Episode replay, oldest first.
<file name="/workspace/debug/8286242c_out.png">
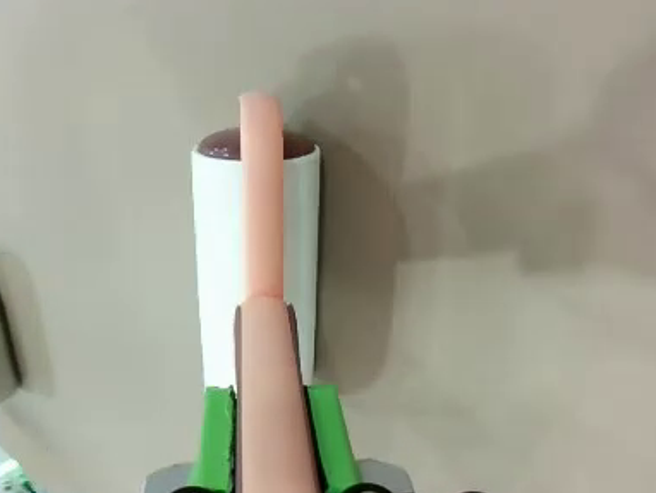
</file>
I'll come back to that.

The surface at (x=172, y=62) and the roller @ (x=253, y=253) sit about 14.0 cm from each other.
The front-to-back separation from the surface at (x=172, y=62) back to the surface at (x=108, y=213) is 6.6 cm.
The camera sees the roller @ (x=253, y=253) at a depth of 17.5 cm.
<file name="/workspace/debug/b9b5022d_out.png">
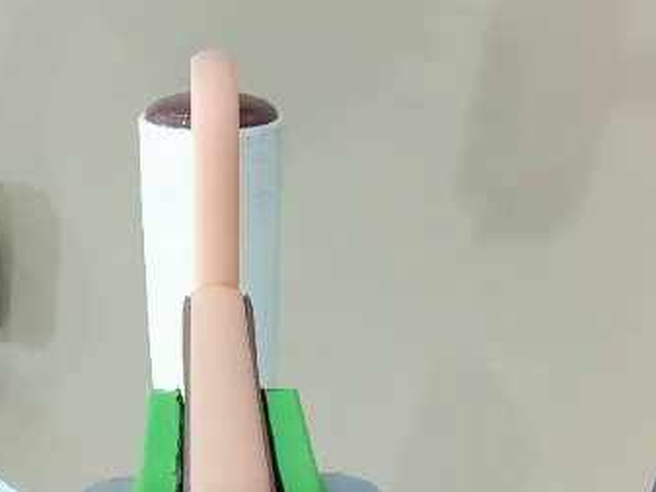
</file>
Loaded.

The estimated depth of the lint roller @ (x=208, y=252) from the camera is 17.1 cm.
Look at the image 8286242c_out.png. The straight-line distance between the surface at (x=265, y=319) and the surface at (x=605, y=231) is 10.2 cm.
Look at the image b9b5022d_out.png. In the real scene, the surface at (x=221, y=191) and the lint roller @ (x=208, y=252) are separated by 1.5 cm, point to point.
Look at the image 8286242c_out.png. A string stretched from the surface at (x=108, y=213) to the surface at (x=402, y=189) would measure 19.5 cm.
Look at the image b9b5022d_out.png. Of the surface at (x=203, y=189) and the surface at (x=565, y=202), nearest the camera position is the surface at (x=203, y=189).
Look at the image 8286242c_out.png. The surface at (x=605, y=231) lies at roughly 17.3 cm from the camera.
